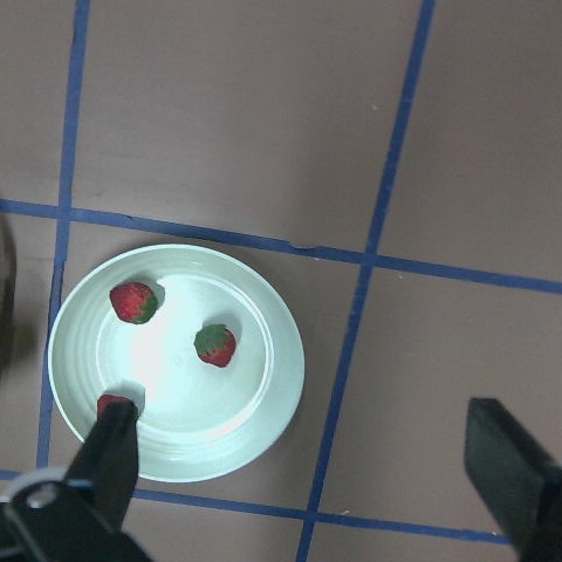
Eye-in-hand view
Teleop here, how wide is the red strawberry near column 213, row 340 so I can set the jaws? 31 millimeters.
Need depth of the red strawberry near column 213, row 340 from the camera. 422 millimeters.
